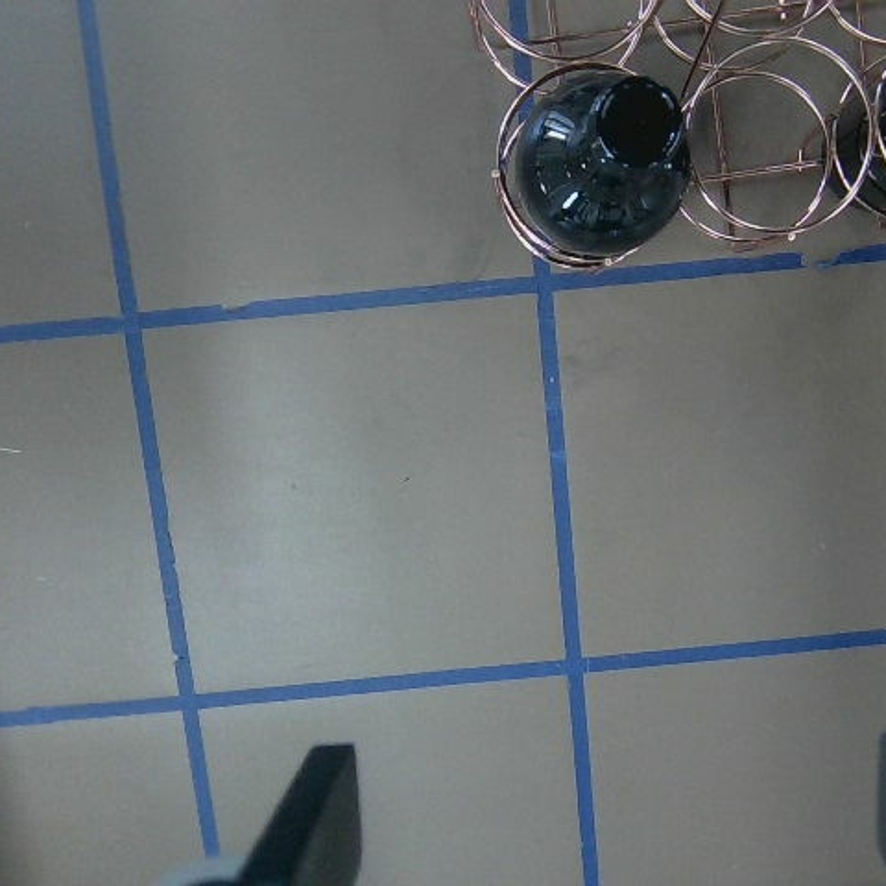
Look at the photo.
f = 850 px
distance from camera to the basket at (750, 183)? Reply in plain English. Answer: The distance from the camera to the basket at (750, 183) is 50.0 cm.
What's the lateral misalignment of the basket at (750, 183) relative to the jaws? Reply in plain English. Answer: Compared with the fingertips, the basket at (750, 183) sits off to the side by 10.5 cm to the right.
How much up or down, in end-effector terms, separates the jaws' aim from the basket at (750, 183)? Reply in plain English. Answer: To line the gripper up with the basket at (750, 183) in its own frame, it must move 17.8 cm up.
